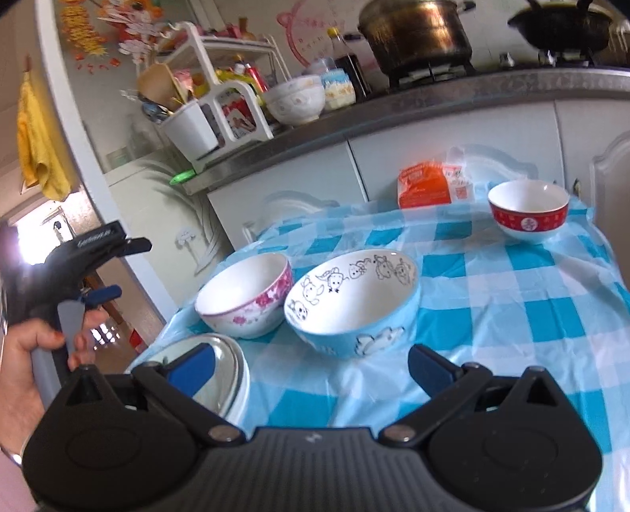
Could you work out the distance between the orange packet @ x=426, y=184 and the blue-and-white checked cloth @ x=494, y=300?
235 mm
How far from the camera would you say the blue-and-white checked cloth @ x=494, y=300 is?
246 mm
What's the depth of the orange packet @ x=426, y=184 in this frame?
427 mm
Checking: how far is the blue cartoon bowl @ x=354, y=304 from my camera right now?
297 mm
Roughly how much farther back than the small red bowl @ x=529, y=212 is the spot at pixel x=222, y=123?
324 mm
